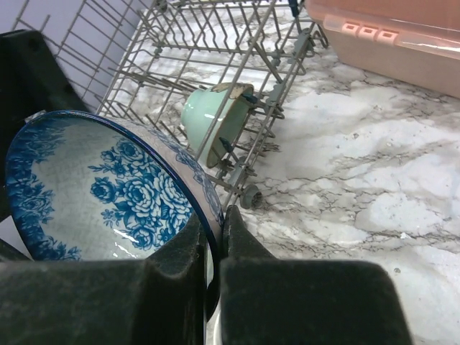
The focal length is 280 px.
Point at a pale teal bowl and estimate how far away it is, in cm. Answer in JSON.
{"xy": [202, 106], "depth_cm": 33.1}
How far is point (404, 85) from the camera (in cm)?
35.2
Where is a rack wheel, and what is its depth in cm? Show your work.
Pixel: (251, 197)
Edges: (251, 184), (251, 208)
Apparent size = 208 - 184 = 24 px
Real size: about 3.2 cm
Depth = focal length * real size / apparent size = 280 * 3.2 / 24 = 37.3 cm
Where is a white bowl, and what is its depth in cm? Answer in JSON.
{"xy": [101, 188], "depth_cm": 16.5}
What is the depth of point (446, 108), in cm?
31.9
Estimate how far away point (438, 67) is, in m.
0.271
